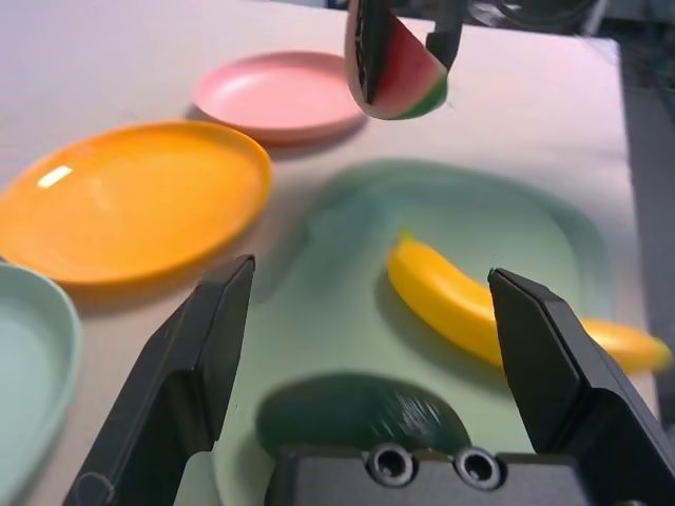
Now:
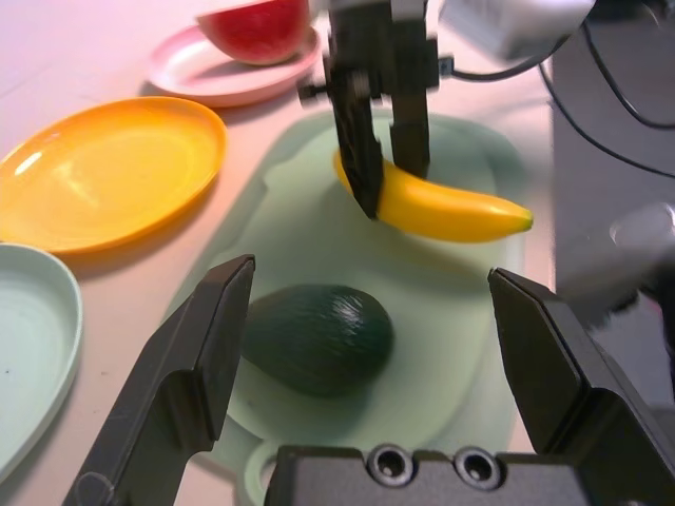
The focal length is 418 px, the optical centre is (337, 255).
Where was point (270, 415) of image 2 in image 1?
out of view
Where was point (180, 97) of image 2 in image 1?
[227, 126]
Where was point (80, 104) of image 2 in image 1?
[121, 122]
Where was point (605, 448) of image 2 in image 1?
on the gripper
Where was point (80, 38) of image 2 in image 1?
[134, 57]
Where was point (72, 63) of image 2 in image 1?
[121, 80]
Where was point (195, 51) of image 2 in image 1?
[248, 81]
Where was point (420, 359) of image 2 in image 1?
hidden
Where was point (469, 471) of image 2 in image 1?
on the gripper
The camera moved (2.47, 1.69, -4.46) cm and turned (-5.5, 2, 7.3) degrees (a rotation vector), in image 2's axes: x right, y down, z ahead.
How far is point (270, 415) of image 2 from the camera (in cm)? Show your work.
Same point in image 1: out of view, so can't triangulate
Depth by eye ~ 22.5 cm
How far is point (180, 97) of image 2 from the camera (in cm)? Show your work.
Same point in image 1: (227, 126)
Lens distortion: small
With the camera's turn undone = (227, 126) rotated by (5.5, -2, -7.3) degrees = (188, 96)
Disparity in x = 188 - 180 = 8 px, too small to triangulate
Depth by eye ~ 41.8 cm
